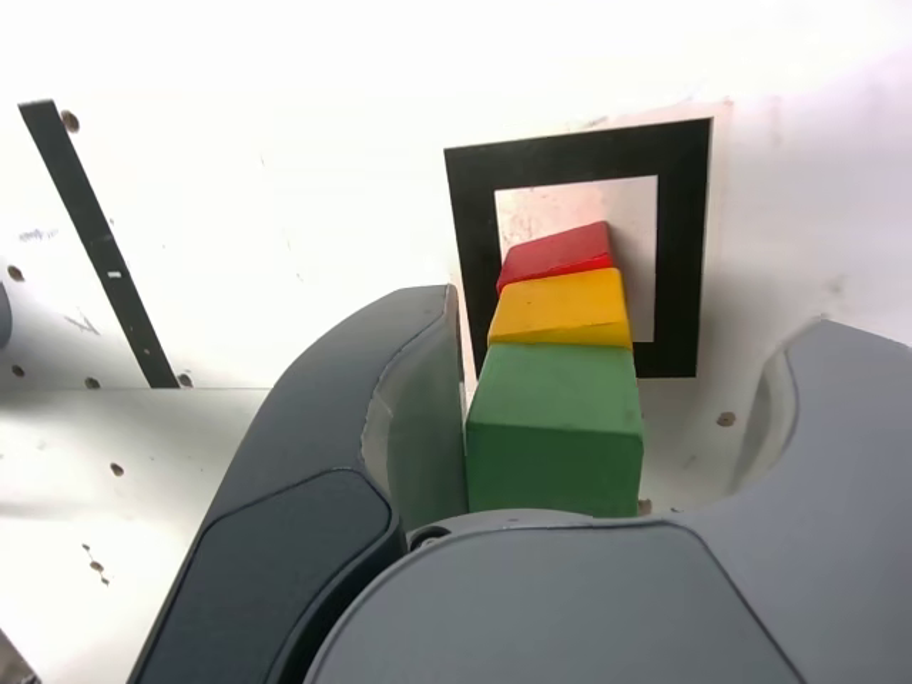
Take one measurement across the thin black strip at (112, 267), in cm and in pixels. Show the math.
Real size ≈ 15.0 cm
Edge pixels: (35, 102), (169, 388)
Apparent size = √((169 − 35)² + (388 − 102)²) = 316 px
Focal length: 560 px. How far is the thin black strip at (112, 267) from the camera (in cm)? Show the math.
Distance = focal length × real size / apparent size = 560 × 15.0 / 316 = 26.6 cm
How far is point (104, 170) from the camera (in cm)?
25.4
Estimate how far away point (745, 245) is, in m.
0.212
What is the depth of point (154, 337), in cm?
29.6
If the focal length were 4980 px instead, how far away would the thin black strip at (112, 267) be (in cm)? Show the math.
Distance = focal length × real size / apparent size = 4980 × 15.0 / 316 = 236.4 cm
